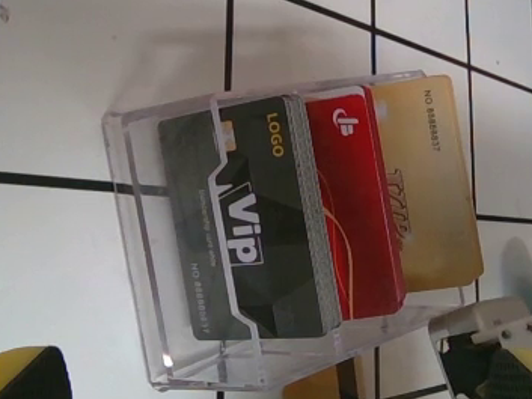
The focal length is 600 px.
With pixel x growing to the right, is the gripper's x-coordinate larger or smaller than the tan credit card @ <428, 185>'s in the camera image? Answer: smaller
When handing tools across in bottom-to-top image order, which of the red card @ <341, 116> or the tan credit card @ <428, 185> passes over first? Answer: the tan credit card
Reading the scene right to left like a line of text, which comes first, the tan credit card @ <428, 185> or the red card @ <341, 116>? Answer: the tan credit card
